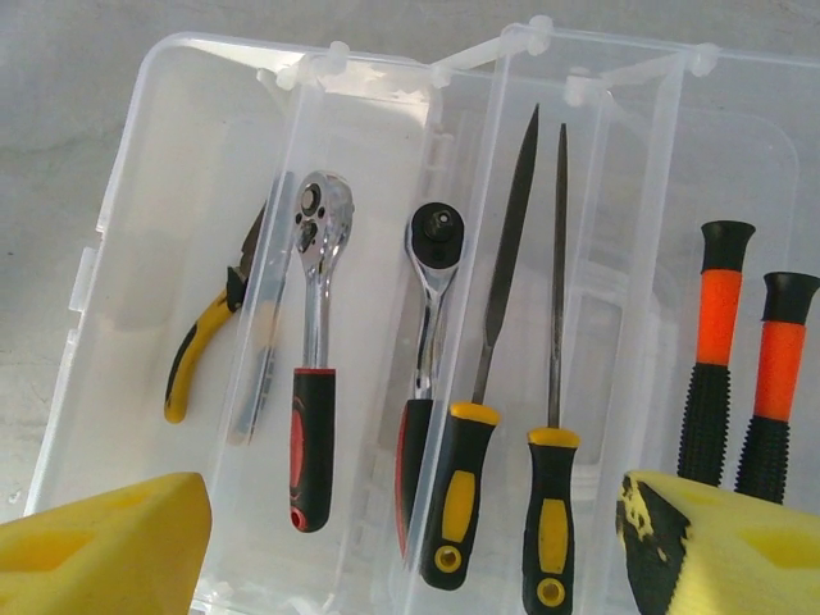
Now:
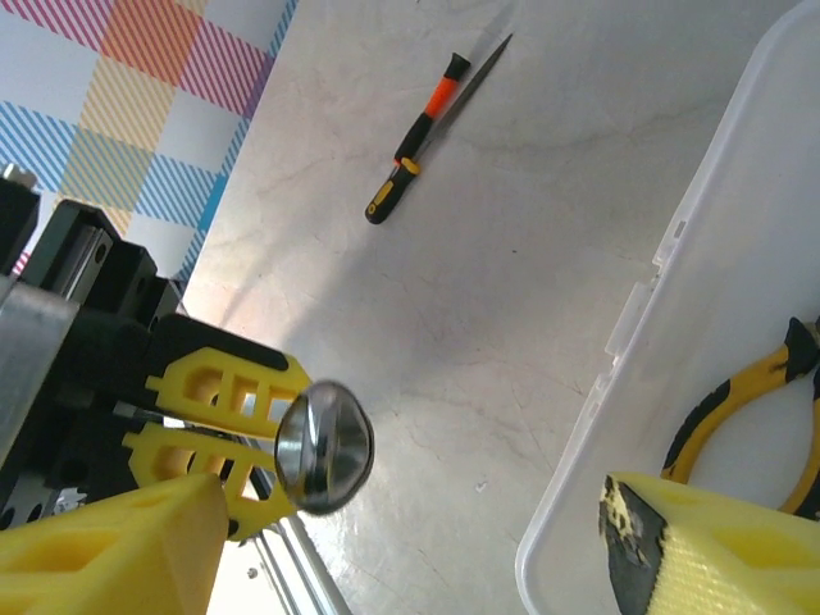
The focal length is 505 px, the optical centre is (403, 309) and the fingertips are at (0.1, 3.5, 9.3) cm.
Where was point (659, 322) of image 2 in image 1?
[114, 278]
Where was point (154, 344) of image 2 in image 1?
out of view
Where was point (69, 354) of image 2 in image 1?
out of view
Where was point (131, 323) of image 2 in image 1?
out of view
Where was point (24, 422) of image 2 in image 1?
out of view
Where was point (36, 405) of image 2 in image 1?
out of view
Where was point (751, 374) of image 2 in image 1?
[208, 312]
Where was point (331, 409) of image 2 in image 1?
out of view
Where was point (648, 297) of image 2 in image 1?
[96, 258]
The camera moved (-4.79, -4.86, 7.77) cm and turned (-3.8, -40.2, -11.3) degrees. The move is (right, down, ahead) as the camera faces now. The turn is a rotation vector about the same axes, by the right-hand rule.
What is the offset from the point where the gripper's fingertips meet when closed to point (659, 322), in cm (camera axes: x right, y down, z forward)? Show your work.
In image 1: (114, 278)
Lens distortion: small
Corrected for the turn = (114, 278) rotated by (3.8, 40.2, 11.3) degrees = (507, 232)
Parallax in x = 507 - 659 = -152 px
Pixels from centre = 507 - 403 = 104 px
Depth = (focal length · move right - pixels from centre · move ahead) / parallax = (505 · (-4.79) - 104 · 7.77) / (-152) = (-2418.95 - 808.08) / (-152) = -3227.03 / (-152) = 21.2 cm
Right of the camera = (x - centre x) · depth / focal length = (659 - 403) · 21.2 / 505 = 10.7 cm
Down from the camera = (y - centre y) · depth / focal length = (322 - 309) · 21.2 / 505 = 0.5 cm
From the fingertips = (right, down, depth) - fingertips = (10.7, 0.5, 21.2) - (0.1, 3.5, 9.3) = (10.6, -3.0, 11.9) cm
Between the fingers? no
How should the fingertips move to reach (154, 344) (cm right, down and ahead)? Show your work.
In image 1: out of view, so can't triangulate
Depth ≈ 14.0 cm
Right of the camera = (x - centre x) · depth / focal length = (154 - 403) · 14.0 / 505 = -6.9 cm
Down from the camera = (y - centre y) · depth / focal length = (344 - 309) · 14.0 / 505 = 1.0 cm
From the fingertips = (right, down, depth) - fingertips = (-6.9, 1.0, 14.0) - (0.1, 3.5, 9.3) = (-7.0, -2.5, 4.7) cm
Between the fingers? no
